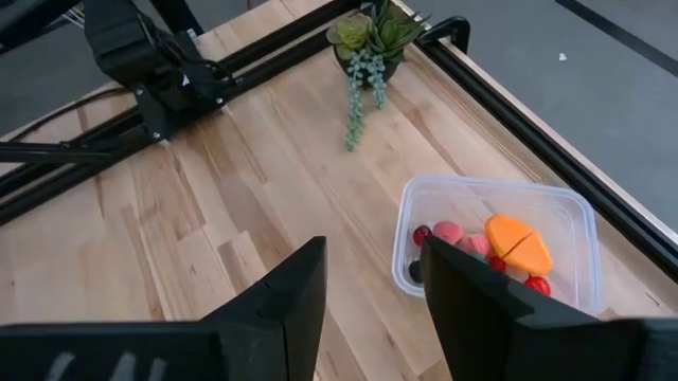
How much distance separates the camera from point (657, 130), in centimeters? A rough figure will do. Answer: I'd estimate 136 cm.
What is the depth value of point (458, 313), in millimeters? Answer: The depth is 78 mm.
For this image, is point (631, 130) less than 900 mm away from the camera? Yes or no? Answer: No
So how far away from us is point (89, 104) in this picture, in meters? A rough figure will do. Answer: It's 0.60 m away.
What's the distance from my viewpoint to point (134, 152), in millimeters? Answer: Estimated at 531 mm.
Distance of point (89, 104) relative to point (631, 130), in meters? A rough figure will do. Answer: Roughly 1.78 m in a straight line.
